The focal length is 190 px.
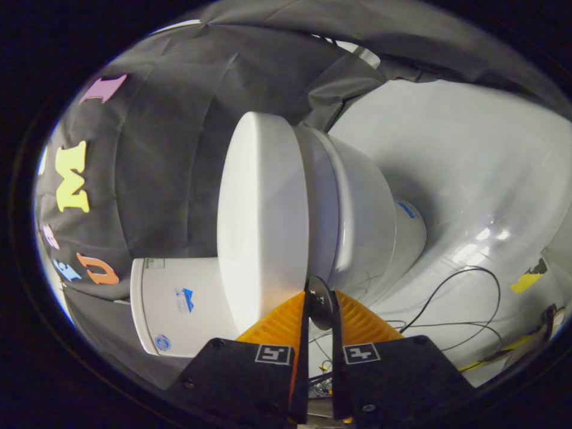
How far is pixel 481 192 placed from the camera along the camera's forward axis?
275 mm

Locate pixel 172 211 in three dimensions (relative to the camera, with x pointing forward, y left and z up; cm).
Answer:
(89.4, 61.5, 2.2)

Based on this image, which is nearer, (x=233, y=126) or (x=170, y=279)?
(x=170, y=279)

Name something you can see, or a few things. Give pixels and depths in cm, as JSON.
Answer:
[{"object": "pale glossy floor", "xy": [471, 167], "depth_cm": 30.0}, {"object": "black cloth wall", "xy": [173, 149], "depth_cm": 72.8}, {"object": "white tank", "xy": [176, 304], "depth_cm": 38.8}]

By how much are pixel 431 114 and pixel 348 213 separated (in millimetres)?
614

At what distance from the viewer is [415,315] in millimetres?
368

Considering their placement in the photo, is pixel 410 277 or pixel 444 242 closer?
pixel 444 242

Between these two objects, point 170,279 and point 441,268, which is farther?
point 170,279

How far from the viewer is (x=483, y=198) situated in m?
0.270

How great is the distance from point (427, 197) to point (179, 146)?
99.9 centimetres

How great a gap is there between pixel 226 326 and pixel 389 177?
685mm

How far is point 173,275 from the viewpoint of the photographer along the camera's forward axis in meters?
0.458

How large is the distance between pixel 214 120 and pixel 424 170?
34.50 inches

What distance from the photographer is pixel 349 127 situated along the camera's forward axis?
2.368ft

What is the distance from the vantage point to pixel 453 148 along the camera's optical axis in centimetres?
34.7

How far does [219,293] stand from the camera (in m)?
0.456

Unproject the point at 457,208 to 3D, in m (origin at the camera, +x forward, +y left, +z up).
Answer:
(0.338, -0.424, 0.021)

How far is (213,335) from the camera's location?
350 mm
